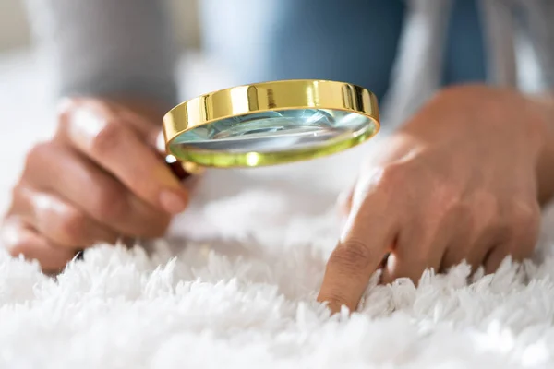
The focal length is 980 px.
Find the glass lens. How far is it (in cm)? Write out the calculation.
Location: (275, 131)
Edges: (172, 142), (375, 124)
Size in pixels = sqrt((375 - 172)**2 + (142 - 124)**2) = 204 px
Physical size ~ 8.4 cm
Depth = focal length * physical size / size in pixels = 980 * 8.4 / 204 = 40.4 cm
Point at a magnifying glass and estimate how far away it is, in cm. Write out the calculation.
Location: (266, 126)
Edges: (166, 143), (377, 107)
Size in pixels = sqrt((377 - 166)**2 + (143 - 107)**2) = 214 px
Physical size ~ 8.5 cm
Depth = focal length * physical size / size in pixels = 980 * 8.5 / 214 = 38.9 cm
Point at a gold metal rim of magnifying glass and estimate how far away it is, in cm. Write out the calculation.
Location: (267, 103)
Edges: (163, 131), (376, 105)
Size in pixels = sqrt((376 - 163)**2 + (131 - 105)**2) = 215 px
Physical size ~ 8.0 cm
Depth = focal length * physical size / size in pixels = 980 * 8.0 / 215 = 36.5 cm
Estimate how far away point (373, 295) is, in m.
0.39
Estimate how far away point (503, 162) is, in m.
0.47
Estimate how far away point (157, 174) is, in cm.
45.1
